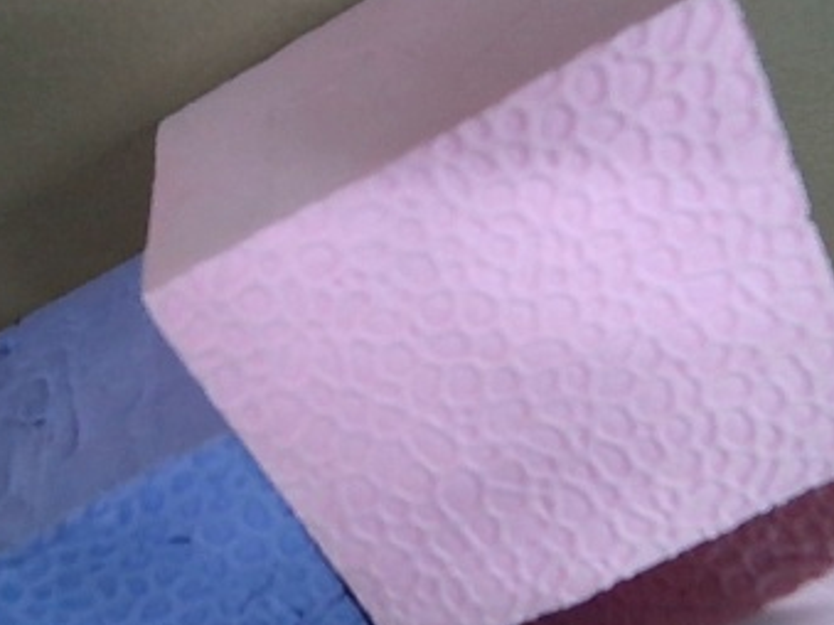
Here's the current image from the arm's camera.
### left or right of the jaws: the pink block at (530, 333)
right

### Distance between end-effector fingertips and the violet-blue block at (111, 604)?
6.3 cm

